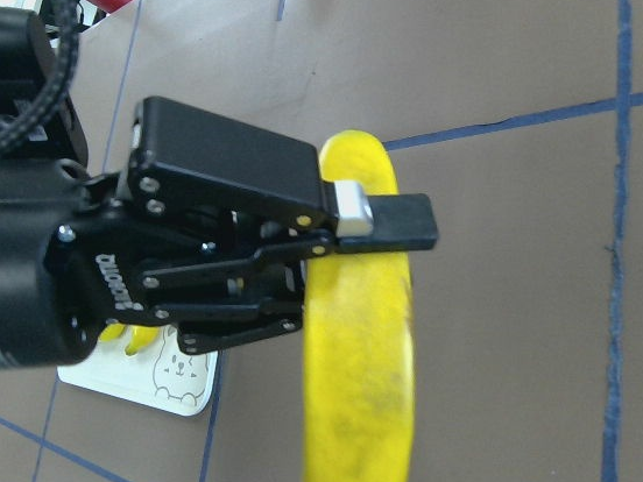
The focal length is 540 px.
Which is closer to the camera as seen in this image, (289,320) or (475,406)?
(289,320)

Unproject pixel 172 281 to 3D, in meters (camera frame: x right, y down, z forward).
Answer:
(-0.056, 0.015, 0.202)

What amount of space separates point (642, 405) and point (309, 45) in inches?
19.86

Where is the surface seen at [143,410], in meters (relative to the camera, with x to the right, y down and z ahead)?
(-0.227, 0.216, 0.681)

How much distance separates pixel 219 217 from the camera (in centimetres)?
19.9

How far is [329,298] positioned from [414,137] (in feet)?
1.101

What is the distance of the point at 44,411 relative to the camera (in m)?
0.850

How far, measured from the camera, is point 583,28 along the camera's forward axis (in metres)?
0.429

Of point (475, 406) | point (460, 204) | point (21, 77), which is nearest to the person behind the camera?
point (21, 77)

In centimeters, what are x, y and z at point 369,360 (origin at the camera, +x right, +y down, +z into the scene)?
(1.8, 4.4, 20.0)

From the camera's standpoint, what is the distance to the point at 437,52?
0.518m

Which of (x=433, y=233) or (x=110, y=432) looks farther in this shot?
(x=110, y=432)

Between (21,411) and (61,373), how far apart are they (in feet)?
0.477

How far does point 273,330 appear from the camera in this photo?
0.775ft

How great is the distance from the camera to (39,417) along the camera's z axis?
85.7cm

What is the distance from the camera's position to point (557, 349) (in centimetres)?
38.2

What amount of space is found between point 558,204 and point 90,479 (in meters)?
0.680

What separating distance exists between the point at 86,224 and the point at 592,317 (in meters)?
0.331

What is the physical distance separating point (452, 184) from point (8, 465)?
872 mm

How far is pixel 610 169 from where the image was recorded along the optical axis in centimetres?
38.9

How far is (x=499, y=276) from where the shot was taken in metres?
0.423

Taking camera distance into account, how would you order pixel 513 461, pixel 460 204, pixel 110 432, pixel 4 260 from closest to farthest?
pixel 4 260, pixel 513 461, pixel 460 204, pixel 110 432

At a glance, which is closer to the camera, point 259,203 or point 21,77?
point 259,203
